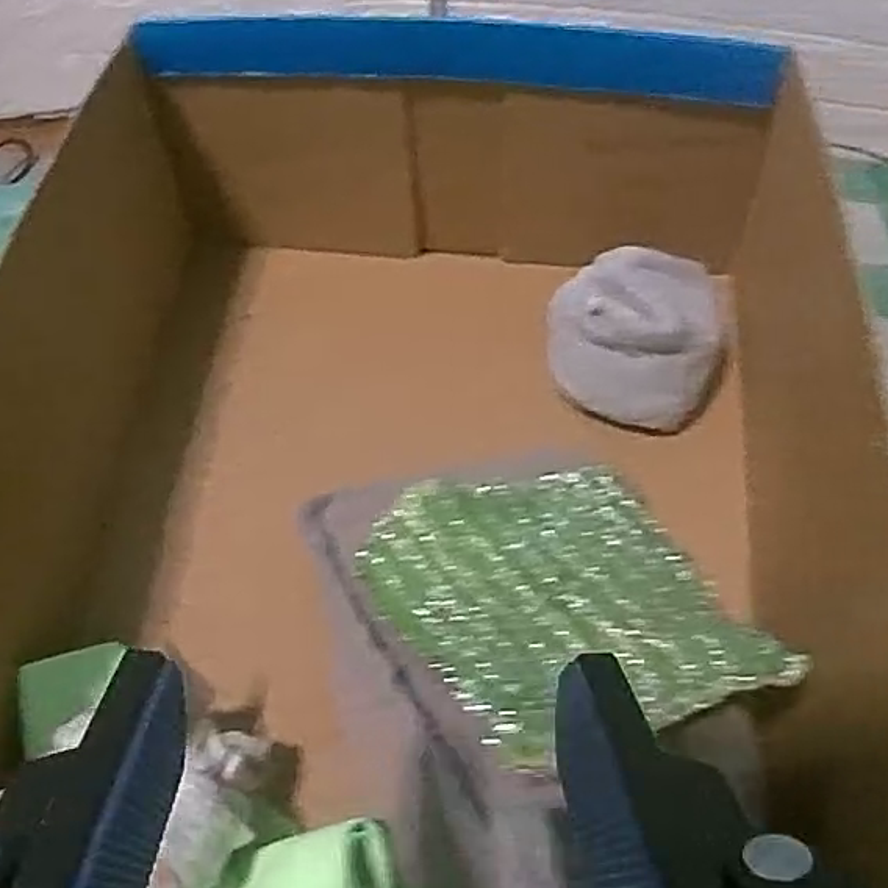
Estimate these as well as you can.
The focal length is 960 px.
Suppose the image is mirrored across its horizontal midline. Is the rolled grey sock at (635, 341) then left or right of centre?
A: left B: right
B
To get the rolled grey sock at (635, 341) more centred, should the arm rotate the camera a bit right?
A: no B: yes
B
